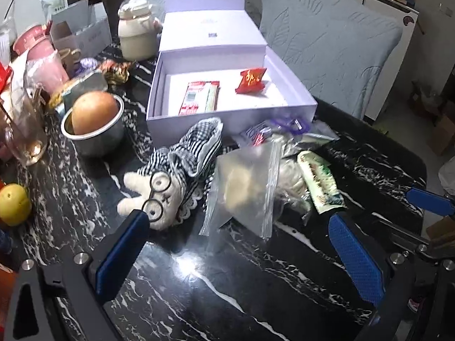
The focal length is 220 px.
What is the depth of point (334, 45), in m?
0.54
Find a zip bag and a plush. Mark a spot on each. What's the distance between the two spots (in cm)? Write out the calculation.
Zip bag: at (245, 188), depth ≈ 18.6 cm
Plush: at (163, 192), depth ≈ 17.5 cm
Difference in the image plane ≈ 6.9 cm
Depth difference = 18.6 - 17.5 = 1.1 cm
Total distance = √(difference in the image plane² + depth difference²) = √(6.9² + 1.1²) = 7.0 cm
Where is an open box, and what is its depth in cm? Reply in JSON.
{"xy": [227, 117], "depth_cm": 26.2}
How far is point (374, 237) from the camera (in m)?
0.21
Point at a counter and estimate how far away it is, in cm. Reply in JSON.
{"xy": [223, 305], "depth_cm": 15.9}
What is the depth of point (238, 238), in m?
0.21
